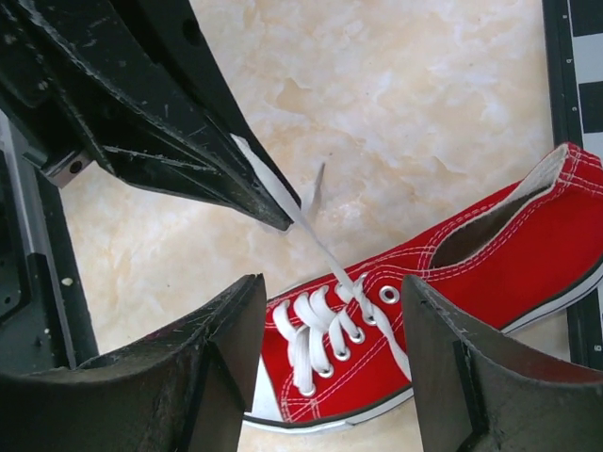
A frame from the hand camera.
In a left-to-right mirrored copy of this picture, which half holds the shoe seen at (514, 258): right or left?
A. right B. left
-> B.
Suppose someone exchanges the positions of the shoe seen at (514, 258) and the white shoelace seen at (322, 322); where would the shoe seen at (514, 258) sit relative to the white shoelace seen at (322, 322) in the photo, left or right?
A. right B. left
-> B.
